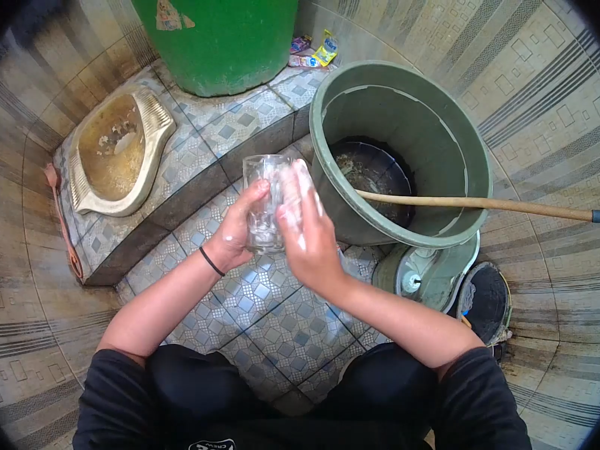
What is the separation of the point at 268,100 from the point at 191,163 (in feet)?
0.918

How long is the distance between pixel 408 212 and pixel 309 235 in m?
0.511

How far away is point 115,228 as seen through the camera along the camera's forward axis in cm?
48.5

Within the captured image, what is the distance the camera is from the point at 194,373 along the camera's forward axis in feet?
0.838

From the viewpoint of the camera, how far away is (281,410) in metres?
0.570

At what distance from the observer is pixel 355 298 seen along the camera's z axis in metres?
0.279

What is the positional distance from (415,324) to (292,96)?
2.074 feet

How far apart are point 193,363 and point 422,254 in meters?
0.735

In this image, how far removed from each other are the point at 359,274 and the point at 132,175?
779 millimetres

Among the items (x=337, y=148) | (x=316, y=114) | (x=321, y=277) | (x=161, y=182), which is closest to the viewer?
(x=321, y=277)

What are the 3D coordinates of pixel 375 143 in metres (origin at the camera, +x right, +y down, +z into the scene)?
(0.251, -0.274, 0.708)

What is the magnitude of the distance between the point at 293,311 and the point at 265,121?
1.808ft

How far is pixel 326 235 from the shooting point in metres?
0.287

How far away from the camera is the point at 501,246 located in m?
0.517

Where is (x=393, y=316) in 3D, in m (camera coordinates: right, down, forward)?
(0.122, 0.118, 0.267)

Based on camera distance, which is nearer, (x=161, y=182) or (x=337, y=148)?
(x=161, y=182)

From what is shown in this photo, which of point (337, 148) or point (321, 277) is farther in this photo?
point (337, 148)

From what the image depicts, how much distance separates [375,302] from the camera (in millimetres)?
275

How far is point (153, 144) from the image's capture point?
0.490 meters

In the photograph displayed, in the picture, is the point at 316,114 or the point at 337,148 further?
the point at 337,148

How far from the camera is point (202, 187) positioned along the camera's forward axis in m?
0.603

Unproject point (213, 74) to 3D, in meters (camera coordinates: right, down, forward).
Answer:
(-0.221, -0.392, 0.473)

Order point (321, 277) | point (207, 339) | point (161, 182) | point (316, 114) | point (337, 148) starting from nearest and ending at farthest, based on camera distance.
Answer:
point (321, 277)
point (316, 114)
point (161, 182)
point (207, 339)
point (337, 148)
